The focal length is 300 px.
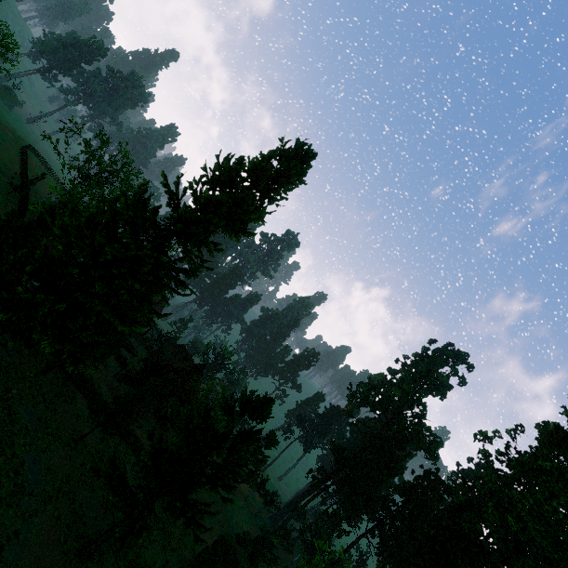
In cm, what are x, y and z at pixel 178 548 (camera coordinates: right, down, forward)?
(-942, 2365, 2673)

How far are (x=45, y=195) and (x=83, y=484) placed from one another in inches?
2612

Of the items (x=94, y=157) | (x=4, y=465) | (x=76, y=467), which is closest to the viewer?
(x=4, y=465)

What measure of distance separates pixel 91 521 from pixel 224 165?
79.9 feet

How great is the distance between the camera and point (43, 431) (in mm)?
20498

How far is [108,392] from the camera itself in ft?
108

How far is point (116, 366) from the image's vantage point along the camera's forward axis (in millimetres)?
39037

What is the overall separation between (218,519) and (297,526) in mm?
42663

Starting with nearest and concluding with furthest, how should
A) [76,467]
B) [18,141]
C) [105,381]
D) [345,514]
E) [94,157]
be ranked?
[76,467] → [105,381] → [94,157] → [345,514] → [18,141]

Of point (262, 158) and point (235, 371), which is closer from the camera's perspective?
point (262, 158)

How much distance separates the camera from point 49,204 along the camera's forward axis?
14.2 m

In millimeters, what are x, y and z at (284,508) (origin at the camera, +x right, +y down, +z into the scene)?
(-47, 43297, 58044)

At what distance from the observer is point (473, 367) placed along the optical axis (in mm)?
66107

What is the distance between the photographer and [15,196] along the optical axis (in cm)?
4030

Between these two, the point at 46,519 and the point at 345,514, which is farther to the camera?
the point at 345,514

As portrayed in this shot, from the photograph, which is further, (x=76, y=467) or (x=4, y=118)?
(x=4, y=118)

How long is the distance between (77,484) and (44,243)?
16649mm

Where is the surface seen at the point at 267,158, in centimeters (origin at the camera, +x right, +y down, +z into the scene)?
(-97, -719, 1691)

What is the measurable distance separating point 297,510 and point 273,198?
55.3 meters

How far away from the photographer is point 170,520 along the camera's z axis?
93.1ft

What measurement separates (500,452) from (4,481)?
4218 centimetres

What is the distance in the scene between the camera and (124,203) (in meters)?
13.9

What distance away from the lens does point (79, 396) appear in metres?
26.8
